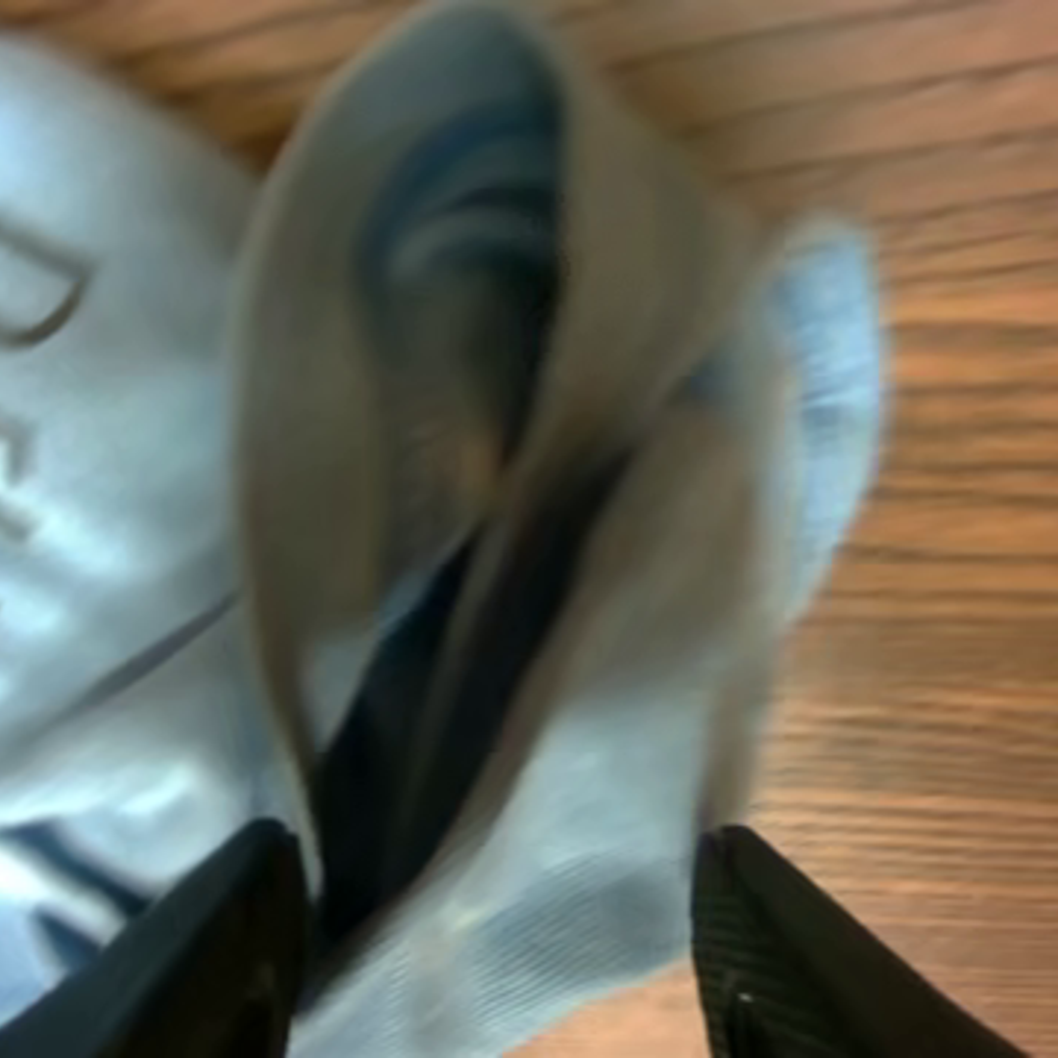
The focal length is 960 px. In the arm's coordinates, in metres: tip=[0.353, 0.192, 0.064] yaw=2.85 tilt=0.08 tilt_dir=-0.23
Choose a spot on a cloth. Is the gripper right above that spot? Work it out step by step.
Cloth: at (160, 509)
Going straight down, the gripper lands at: (505, 761)
Gap right in the image: about -0.041 m
Gap up in the image: about 0.026 m
Image right, in the arm's axes = (cos(yaw), sin(yaw)) = (cos(2.85), sin(2.85)) = (-0.958, 0.287)
Image up, in the arm's axes = (-sin(yaw), cos(yaw)) = (-0.287, -0.958)
Move = gap right * image right + gap up * image up = -0.041 * (-0.958, 0.287) + 0.026 * (-0.287, -0.958) = (0.032, -0.037) m
Goal = tip + move = (0.353, 0.192) + (0.032, -0.037) = (0.385, 0.155) m
Length of the move = sqrt(0.032^2 + (-0.037)^2) = 0.049 m
Lined up (within 0.02 m)? 0.049 >= 0.02, so no
